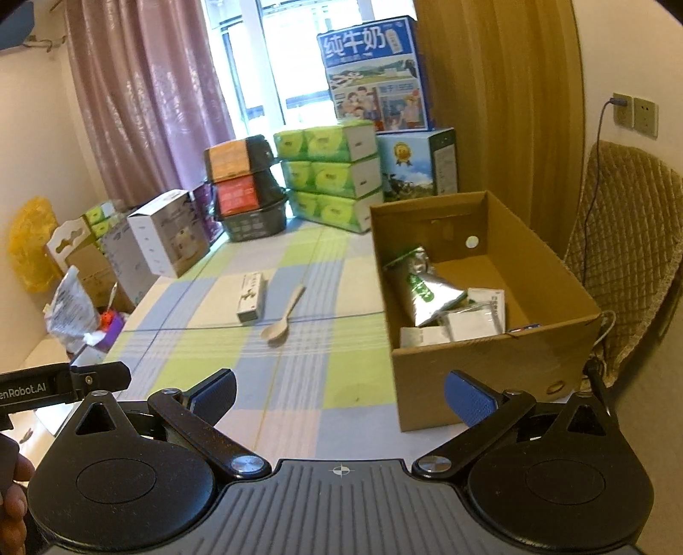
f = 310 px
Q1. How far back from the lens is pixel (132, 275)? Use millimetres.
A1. It's 1268 millimetres away.

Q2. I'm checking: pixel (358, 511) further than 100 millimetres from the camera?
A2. no

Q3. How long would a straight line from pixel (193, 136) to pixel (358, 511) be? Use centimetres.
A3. It's about 188.4 centimetres.

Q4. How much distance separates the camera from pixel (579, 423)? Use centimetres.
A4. It's roughly 6.6 centimetres from the lens.

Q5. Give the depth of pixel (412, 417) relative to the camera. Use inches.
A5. Around 12.1 inches.

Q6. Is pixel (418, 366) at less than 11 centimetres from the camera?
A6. no

